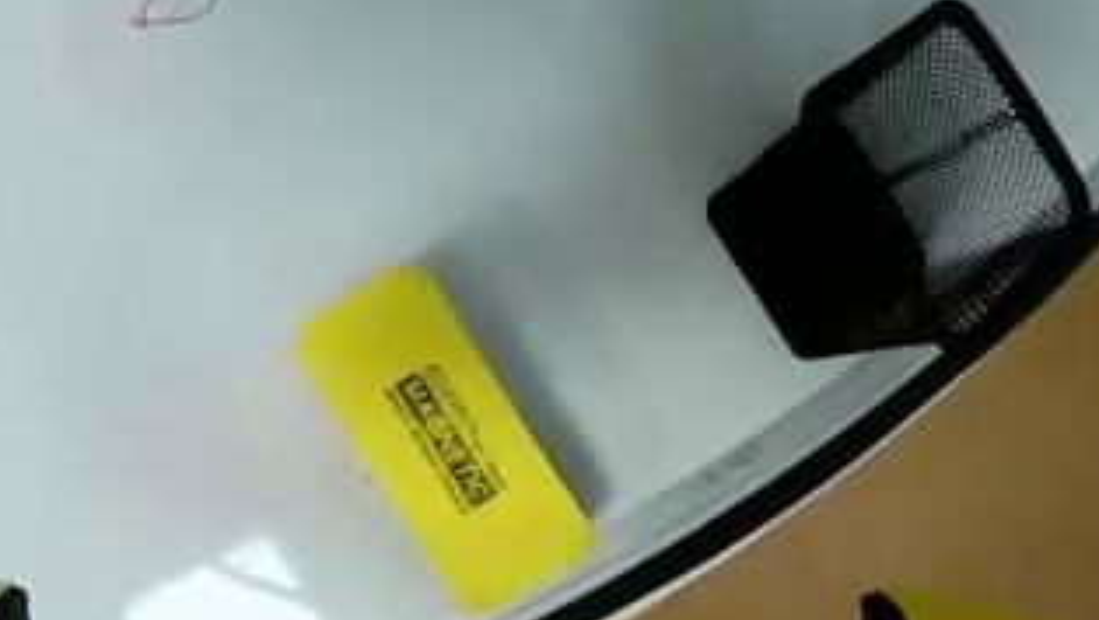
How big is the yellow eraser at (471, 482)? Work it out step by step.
True span ≈ 11.0 cm
Edge pixels: (349, 291), (537, 586)
Span in pixels = sqrt((537 - 349)^2 + (586 - 291)^2) = 350 px
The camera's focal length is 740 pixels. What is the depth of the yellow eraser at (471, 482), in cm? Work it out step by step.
Depth = focal length * true span / span in pixels = 740 * 11.0 / 350 = 23.3 cm
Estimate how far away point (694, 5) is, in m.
0.269
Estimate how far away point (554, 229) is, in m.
0.258
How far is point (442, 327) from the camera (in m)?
0.227
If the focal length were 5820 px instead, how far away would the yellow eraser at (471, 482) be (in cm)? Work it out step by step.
Depth = focal length * true span / span in pixels = 5820 * 11.0 / 350 = 182.9 cm
